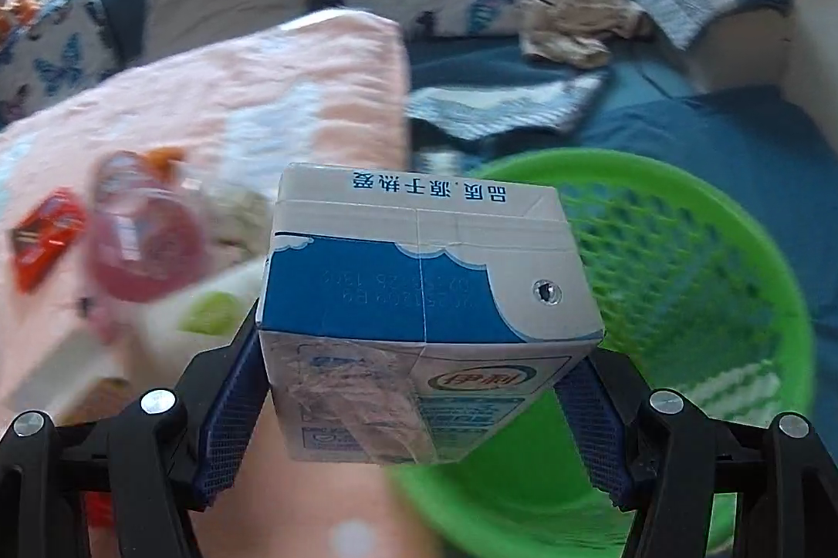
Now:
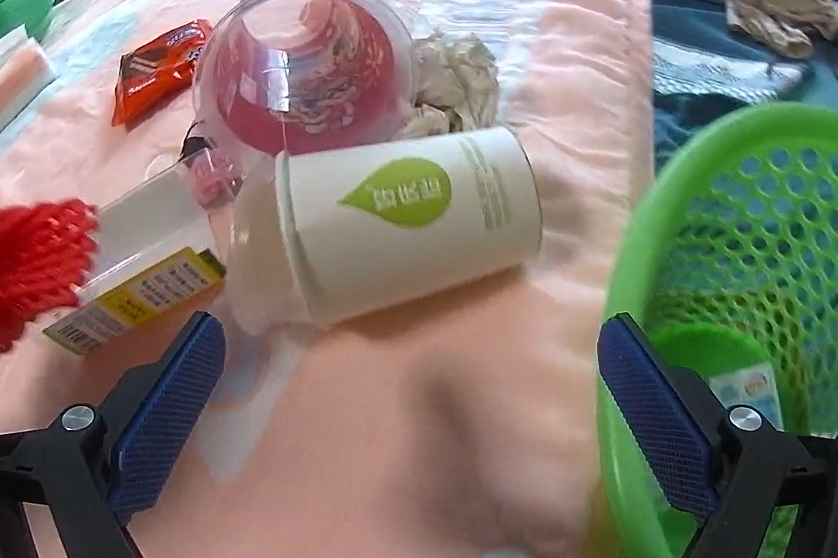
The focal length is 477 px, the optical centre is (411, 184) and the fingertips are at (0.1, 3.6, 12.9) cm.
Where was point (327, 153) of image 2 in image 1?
[172, 294]
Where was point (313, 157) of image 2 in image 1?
[164, 299]
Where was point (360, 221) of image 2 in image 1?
[200, 339]
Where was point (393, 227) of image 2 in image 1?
[219, 338]
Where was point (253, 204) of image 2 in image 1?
[134, 339]
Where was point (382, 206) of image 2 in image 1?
[208, 327]
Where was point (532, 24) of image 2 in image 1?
[307, 147]
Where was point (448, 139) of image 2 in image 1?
[241, 272]
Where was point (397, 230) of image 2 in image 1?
[220, 338]
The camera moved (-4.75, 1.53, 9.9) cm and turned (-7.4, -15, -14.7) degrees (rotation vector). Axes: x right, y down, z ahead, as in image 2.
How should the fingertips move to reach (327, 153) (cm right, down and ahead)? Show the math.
In image 1: (172, 294)
Lens distortion: too large to triangulate
Depth ≈ 15.9 cm
Right of the camera = (x - centre x) * depth / focal length = (327 - 411) * 15.9 / 477 = -2.8 cm
Down from the camera = (y - centre y) * depth / focal length = (153 - 184) * 15.9 / 477 = -1.0 cm
Offset = (right, down, depth) - fingertips = (-2.8, -1.0, 15.9) - (0.1, 3.6, 12.9) = (-2.9, -4.6, 3.0) cm
Would closing now pinch that exact spot? no
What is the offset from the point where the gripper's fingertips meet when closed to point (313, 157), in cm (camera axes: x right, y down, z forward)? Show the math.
In image 1: (164, 299)
Lens distortion: too large to triangulate
Depth ≈ 15.6 cm
Right of the camera = (x - centre x) * depth / focal length = (313 - 411) * 15.6 / 477 = -3.2 cm
Down from the camera = (y - centre y) * depth / focal length = (157 - 184) * 15.6 / 477 = -0.9 cm
Offset = (right, down, depth) - fingertips = (-3.2, -0.9, 15.6) - (0.1, 3.6, 12.9) = (-3.3, -4.5, 2.7) cm
Would closing now pinch that exact spot? no
